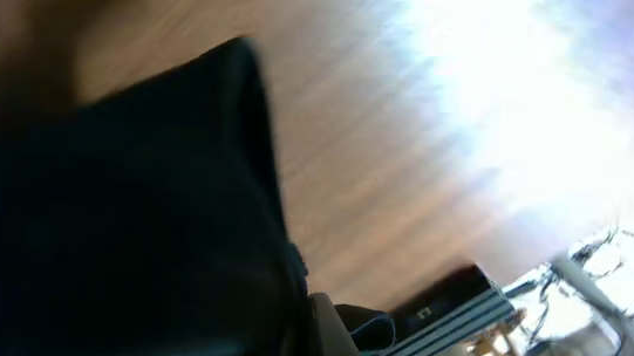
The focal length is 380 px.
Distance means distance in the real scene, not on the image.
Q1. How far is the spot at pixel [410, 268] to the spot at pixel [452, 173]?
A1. 81 millimetres.

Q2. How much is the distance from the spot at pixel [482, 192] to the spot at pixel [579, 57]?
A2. 82 millimetres.

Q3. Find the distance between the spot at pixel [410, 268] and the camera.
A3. 255 millimetres.

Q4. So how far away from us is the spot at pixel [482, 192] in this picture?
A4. 221 millimetres.

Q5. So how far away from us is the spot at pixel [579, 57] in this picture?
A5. 175 millimetres.

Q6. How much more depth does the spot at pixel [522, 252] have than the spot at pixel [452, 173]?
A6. 78 millimetres.

